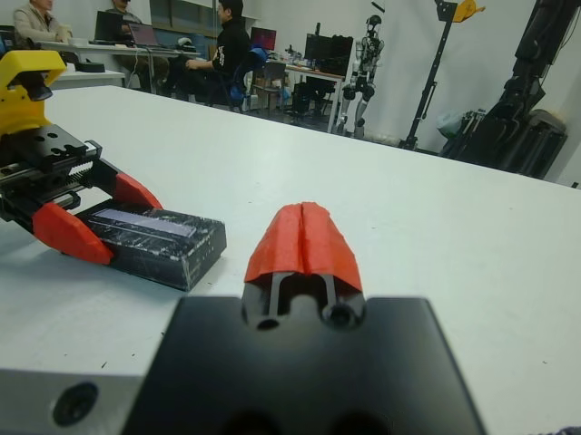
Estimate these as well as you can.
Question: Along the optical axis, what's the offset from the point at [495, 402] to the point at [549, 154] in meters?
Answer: 1.859

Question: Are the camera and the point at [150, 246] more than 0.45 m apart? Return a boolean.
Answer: False

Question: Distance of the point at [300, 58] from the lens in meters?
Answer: 3.288

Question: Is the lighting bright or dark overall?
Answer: Bright

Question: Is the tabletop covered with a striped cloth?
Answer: No, the tabletop is plain white and uncovered.

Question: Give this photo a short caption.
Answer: Robot grippers at a white table

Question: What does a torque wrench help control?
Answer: How tightly a bolt is turned

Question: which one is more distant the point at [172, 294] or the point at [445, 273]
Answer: point at [445, 273]

